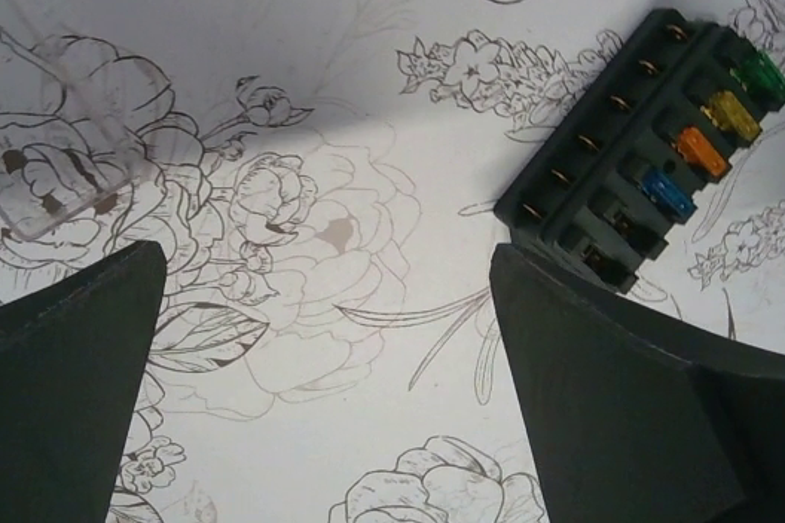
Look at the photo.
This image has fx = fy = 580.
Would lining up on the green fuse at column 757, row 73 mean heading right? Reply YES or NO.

YES

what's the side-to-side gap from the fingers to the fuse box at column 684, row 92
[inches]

4.8 in right

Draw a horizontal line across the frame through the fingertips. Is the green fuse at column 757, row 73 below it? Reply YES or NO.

NO

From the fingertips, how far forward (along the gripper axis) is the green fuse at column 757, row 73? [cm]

about 6.2 cm

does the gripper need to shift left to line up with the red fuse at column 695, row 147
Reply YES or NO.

NO

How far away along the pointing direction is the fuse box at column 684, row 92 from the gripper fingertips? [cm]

about 6.0 cm

